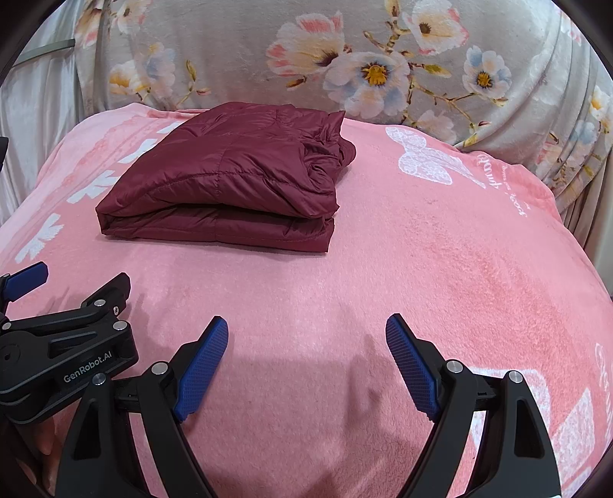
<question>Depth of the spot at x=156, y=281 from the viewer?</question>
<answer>16.4 cm.</answer>
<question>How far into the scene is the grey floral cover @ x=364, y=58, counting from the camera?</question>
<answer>39.4 cm.</answer>
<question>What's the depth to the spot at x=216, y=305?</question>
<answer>15.7 cm.</answer>
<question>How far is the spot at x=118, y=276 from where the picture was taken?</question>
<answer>11.8 cm.</answer>
